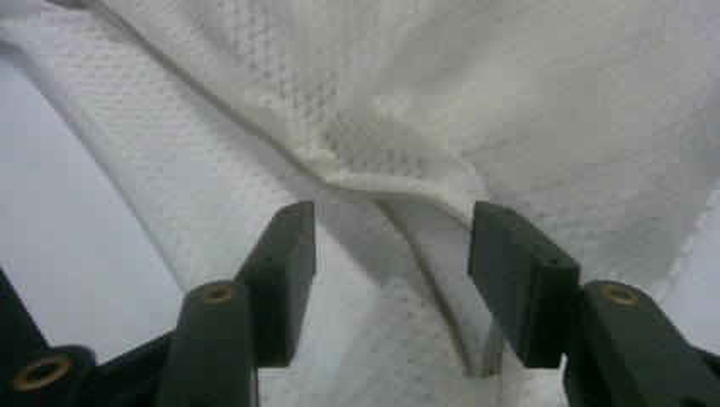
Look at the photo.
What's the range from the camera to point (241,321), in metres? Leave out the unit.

0.065

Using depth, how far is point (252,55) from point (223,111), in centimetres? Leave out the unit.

3.5

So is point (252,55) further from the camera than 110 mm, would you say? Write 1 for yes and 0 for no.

1

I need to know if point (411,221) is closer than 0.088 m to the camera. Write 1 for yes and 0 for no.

0

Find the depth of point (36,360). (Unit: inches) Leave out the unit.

2.2

